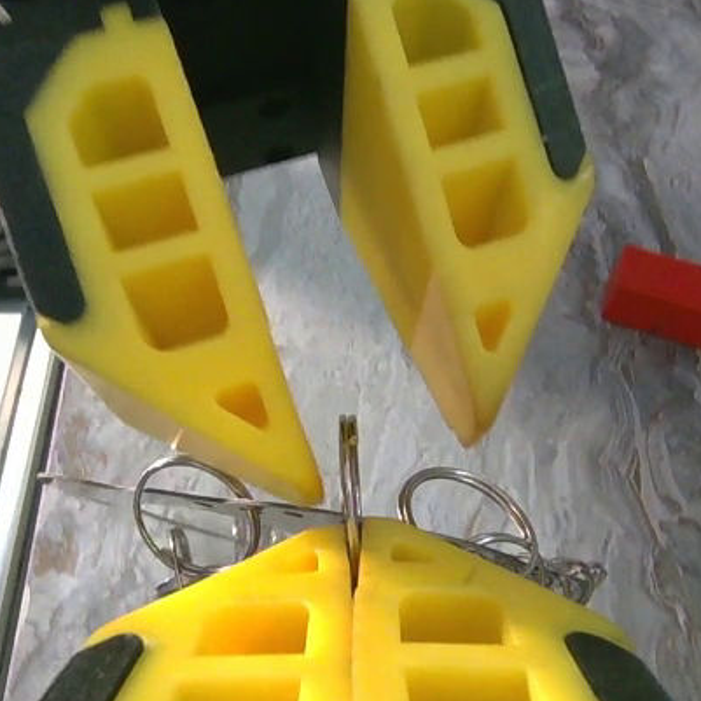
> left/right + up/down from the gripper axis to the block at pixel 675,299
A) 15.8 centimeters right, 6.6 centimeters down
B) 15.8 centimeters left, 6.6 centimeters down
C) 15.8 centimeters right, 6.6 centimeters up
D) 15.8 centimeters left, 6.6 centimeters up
A
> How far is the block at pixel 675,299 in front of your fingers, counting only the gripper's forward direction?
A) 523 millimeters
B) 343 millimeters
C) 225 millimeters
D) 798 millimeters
C
